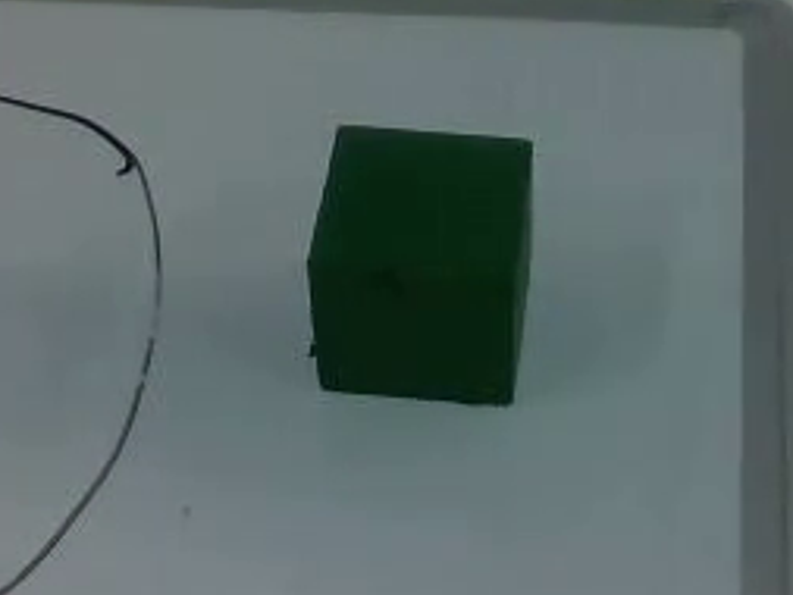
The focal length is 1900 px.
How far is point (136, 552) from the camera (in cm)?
45.9
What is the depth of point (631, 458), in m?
0.474
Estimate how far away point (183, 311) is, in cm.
51.1
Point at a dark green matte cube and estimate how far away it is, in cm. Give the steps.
Location: (421, 230)
Opposite edges: (407, 397), (429, 132)
Span in pixels = sqrt((429 - 407)**2 + (397 - 132)**2) = 266 px
Physical span ~ 6.7 cm
Depth = focal length * physical span / span in pixels = 1900 * 6.7 / 266 = 47.9 cm
